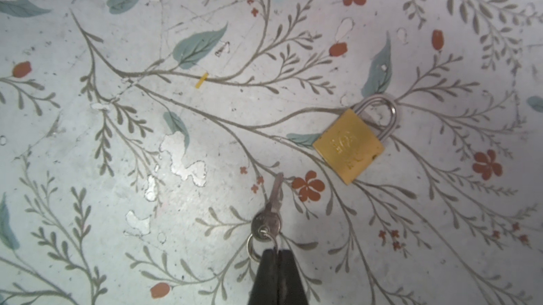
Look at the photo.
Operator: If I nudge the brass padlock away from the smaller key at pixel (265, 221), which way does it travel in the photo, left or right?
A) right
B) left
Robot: A) right
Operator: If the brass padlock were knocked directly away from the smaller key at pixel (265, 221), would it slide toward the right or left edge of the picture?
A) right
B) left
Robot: A) right
